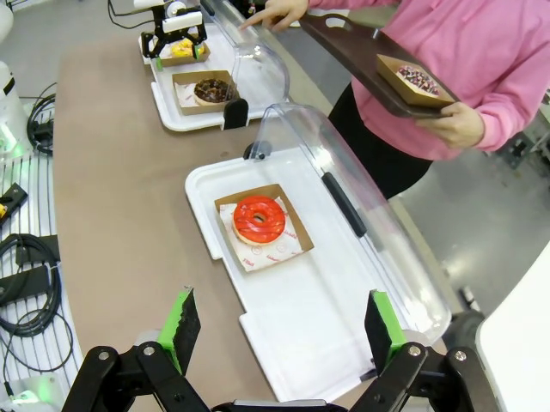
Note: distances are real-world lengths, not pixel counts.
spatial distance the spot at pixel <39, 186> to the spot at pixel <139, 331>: 52.0 centimetres
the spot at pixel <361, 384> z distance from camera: 43.4 centimetres
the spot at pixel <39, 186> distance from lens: 63.4 centimetres
